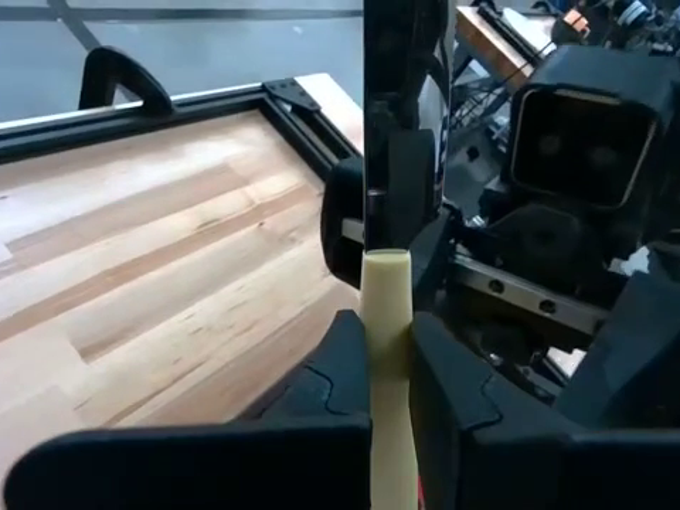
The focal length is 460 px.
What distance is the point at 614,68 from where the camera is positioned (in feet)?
0.515

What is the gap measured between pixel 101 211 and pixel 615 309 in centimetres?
39.6

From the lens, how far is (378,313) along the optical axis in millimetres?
97

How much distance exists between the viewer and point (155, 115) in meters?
0.473

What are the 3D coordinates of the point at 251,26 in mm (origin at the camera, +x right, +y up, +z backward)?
(-423, 1096, -2214)

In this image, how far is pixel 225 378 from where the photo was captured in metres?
0.370

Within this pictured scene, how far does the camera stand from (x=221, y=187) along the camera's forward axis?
19.13 inches

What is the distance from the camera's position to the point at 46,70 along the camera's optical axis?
4.936 feet

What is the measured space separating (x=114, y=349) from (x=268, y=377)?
0.396 ft

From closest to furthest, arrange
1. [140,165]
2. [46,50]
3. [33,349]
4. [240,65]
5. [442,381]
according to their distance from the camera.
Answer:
1. [442,381]
2. [33,349]
3. [140,165]
4. [46,50]
5. [240,65]

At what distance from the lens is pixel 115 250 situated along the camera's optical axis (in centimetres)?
38.8

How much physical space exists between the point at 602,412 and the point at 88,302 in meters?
0.351

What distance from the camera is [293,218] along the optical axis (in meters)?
0.511

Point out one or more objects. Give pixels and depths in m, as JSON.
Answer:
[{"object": "knife", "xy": [386, 340], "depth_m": 0.097}]

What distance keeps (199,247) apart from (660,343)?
37.6cm

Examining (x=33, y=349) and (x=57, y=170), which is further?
(x=57, y=170)

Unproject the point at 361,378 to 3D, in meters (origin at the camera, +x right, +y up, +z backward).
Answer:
(0.004, -0.020, -0.073)

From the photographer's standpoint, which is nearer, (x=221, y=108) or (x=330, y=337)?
(x=330, y=337)
